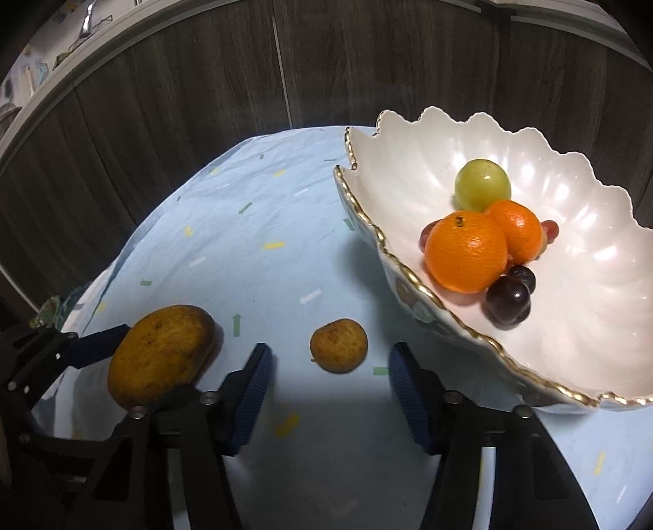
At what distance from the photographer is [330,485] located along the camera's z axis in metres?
0.081

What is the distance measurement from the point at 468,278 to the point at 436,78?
469 millimetres

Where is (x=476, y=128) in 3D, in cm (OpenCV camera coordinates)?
(15.3, -14.4, 20.6)

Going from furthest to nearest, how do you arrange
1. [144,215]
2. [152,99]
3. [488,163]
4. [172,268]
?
[144,215] > [152,99] > [172,268] > [488,163]

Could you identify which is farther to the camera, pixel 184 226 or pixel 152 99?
pixel 152 99

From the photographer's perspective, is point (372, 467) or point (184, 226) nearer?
point (372, 467)

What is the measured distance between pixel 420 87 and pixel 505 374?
50.6 centimetres

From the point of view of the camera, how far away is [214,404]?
0.225 feet

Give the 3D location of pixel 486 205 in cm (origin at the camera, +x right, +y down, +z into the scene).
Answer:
(11.6, -4.5, 15.7)

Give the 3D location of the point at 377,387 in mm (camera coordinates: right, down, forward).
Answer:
(25, 59, 113)

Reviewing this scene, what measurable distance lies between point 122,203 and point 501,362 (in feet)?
2.106

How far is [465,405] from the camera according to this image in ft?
0.219

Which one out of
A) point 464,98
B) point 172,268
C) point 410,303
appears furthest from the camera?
point 464,98

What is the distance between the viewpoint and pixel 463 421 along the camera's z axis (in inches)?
2.35

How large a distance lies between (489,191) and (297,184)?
17.2 cm

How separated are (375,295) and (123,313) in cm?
19.2

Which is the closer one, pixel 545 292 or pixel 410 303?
pixel 410 303

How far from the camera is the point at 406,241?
15.7 cm

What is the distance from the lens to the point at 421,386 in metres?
0.081

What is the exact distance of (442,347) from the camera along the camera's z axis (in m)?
0.123

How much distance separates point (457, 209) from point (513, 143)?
4.95 inches

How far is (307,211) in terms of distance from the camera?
0.212 meters

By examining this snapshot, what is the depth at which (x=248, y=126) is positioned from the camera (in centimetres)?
39.4
